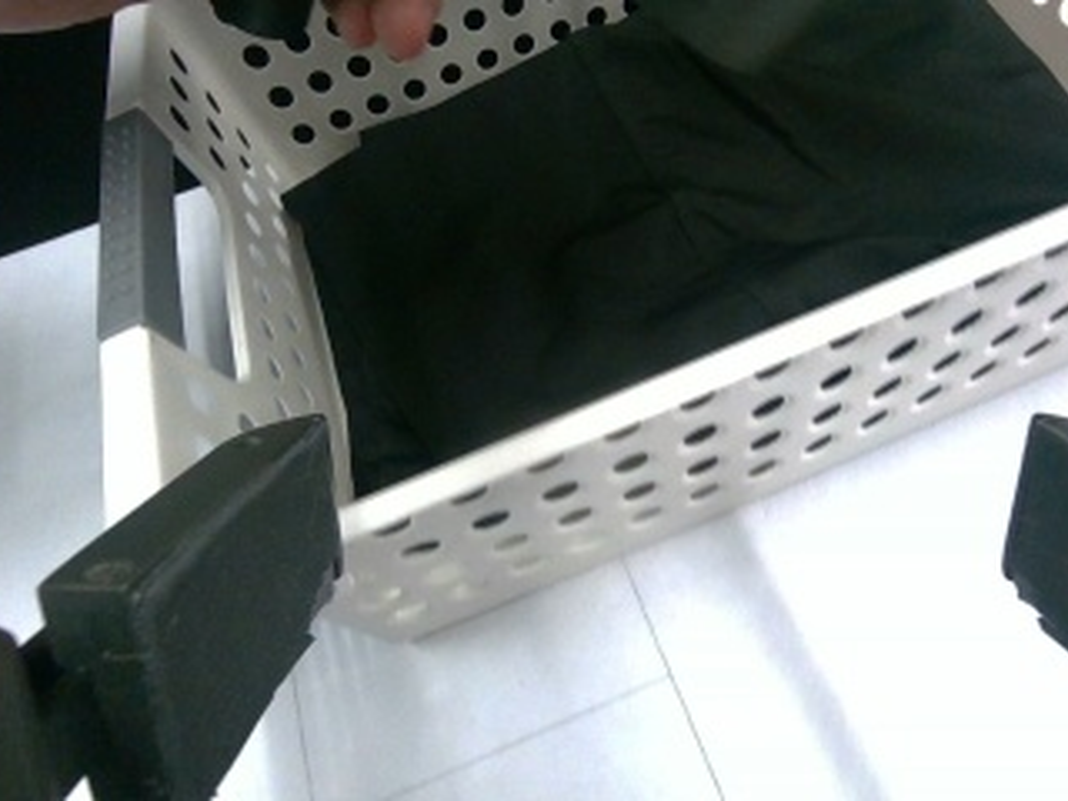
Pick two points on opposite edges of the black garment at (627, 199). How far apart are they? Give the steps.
Real span ≈ 24.0 cm
Opposite edges: (327, 324), (1012, 41)
Span in the image = √((1012 − 327)² + (324 − 41)²) = 741 px
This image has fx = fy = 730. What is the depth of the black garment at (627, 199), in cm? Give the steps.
Distance from the camera = focal length × real span / span in the image = 730 × 24.0 / 741 = 23.6 cm
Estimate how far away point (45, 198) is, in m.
0.869
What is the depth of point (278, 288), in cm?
22.4
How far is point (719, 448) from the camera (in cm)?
15.0
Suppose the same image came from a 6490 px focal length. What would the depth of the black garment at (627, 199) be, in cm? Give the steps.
Distance from the camera = focal length × real span / span in the image = 6490 × 24.0 / 741 = 210.2 cm
